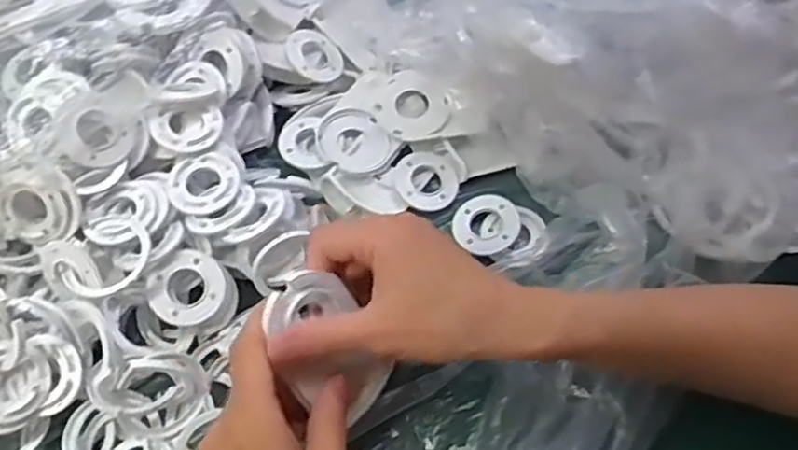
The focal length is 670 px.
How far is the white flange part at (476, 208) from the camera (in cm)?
44.7
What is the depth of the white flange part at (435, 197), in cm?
46.9
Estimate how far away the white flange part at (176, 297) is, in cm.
41.2
